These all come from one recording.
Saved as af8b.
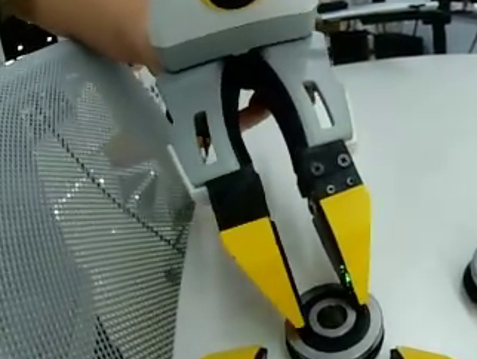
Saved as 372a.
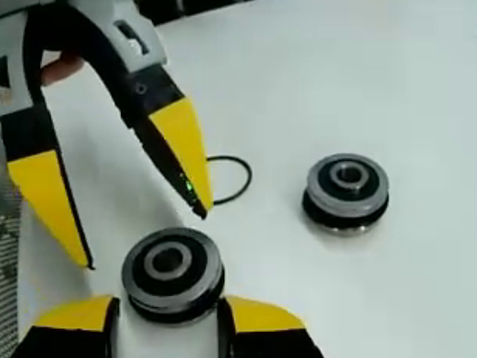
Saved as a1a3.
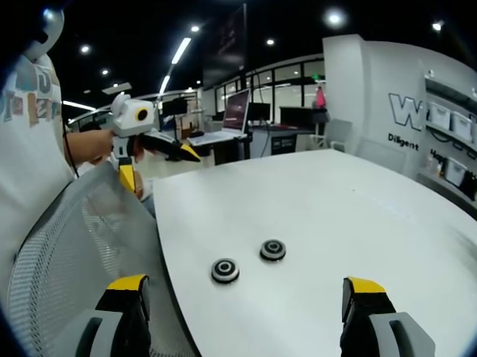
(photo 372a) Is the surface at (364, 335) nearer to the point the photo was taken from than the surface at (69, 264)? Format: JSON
{"result": true}

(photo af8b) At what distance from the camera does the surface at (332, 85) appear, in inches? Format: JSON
{"result_in": 5.2}

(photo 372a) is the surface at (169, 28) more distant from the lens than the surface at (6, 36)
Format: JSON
{"result": true}

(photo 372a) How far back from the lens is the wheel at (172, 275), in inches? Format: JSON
{"result_in": 4.7}

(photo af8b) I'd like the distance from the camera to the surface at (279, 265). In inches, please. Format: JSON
{"result_in": 4.5}

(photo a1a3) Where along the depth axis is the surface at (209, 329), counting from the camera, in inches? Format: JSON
{"result_in": 5.8}

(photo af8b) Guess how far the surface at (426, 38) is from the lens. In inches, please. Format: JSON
{"result_in": 62.5}

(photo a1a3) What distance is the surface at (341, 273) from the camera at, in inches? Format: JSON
{"result_in": 8.2}

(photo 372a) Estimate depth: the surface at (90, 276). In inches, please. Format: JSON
{"result_in": 5.7}

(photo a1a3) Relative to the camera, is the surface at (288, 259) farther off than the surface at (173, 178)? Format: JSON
{"result": false}

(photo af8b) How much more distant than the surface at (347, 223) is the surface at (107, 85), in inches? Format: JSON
{"result_in": 6.1}

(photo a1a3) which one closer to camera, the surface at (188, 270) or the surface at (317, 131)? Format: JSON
{"result": "surface at (188, 270)"}

